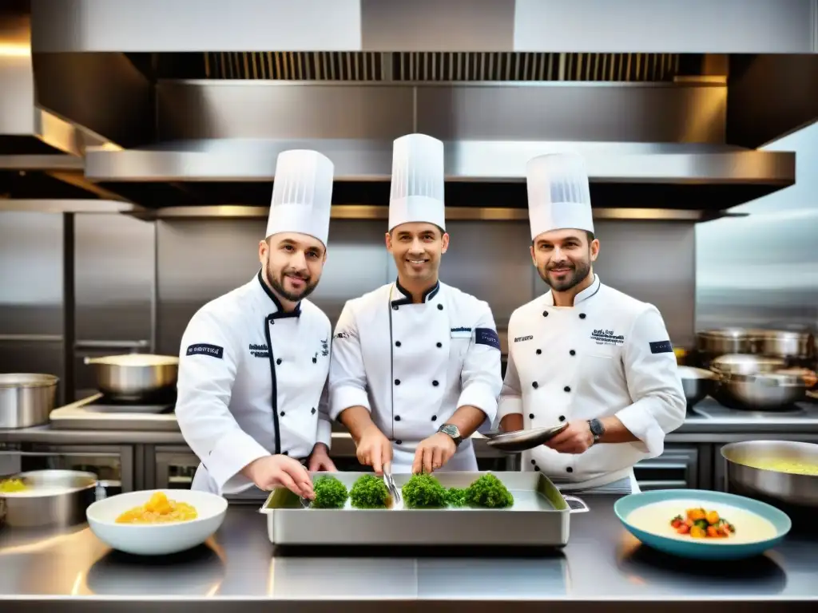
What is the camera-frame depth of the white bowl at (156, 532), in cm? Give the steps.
Edge pixels: (87, 521), (225, 514)
Physical size across the line of sight ≈ 29.9 cm
Apparent size = sqrt((225 - 87)^2 + (521 - 514)^2) = 138 px
Focal length ≈ 660 px
Distance = focal length * physical size / apparent size = 660 * 29.9 / 138 = 143.0 cm
